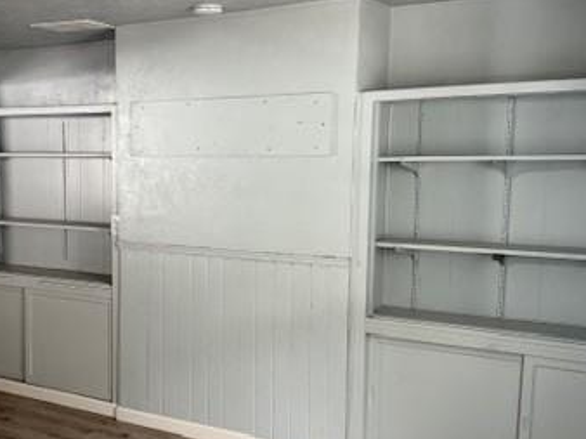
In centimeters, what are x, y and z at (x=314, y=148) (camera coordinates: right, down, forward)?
(10, -36, 407)

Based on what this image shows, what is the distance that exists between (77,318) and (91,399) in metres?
0.54

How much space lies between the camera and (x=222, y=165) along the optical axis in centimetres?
434

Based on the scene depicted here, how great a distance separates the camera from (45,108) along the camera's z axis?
504cm

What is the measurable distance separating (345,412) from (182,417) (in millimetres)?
1044

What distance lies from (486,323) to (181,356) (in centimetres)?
173

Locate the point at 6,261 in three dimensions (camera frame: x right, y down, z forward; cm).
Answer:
(-220, 32, 577)

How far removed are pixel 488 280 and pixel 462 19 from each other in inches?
51.9

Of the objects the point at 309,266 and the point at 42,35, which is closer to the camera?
the point at 309,266

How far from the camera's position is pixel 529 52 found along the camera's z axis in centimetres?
398

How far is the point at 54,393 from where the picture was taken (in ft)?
16.5

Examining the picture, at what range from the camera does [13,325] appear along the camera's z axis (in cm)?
519

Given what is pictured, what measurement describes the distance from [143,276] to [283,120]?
132cm

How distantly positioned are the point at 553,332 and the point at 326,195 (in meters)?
1.25

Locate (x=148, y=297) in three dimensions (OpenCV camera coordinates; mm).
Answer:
(-874, 471, 4637)

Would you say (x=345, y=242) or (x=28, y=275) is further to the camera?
(x=28, y=275)

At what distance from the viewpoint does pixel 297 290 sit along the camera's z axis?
164 inches

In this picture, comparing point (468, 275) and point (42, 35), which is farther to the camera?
point (42, 35)

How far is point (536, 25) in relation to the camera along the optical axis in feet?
13.0

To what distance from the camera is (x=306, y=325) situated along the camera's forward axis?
415 centimetres

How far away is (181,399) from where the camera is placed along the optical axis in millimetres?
4533
